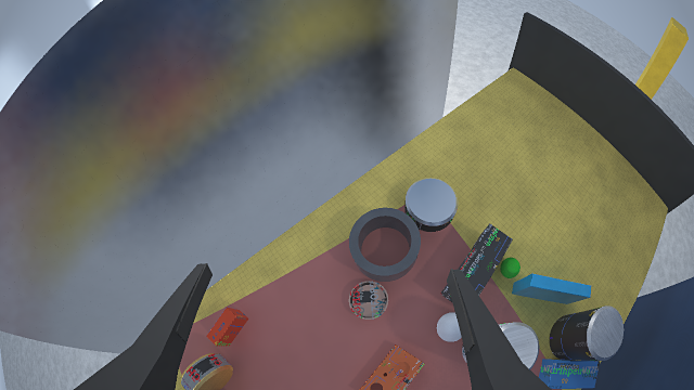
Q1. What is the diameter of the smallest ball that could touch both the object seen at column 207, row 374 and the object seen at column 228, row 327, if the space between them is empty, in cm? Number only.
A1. 1.1

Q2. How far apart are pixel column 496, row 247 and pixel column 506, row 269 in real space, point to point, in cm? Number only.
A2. 4.2

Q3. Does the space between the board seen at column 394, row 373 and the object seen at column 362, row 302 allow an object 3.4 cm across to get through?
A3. yes

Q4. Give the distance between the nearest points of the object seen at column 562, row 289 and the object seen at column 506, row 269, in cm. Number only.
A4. 0.8

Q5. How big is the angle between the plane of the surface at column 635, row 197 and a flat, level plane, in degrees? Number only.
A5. 0

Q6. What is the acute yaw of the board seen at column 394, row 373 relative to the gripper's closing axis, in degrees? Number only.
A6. 53

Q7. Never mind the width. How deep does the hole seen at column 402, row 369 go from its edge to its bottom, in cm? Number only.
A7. 0.6

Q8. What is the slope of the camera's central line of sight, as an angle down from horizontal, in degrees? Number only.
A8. 61

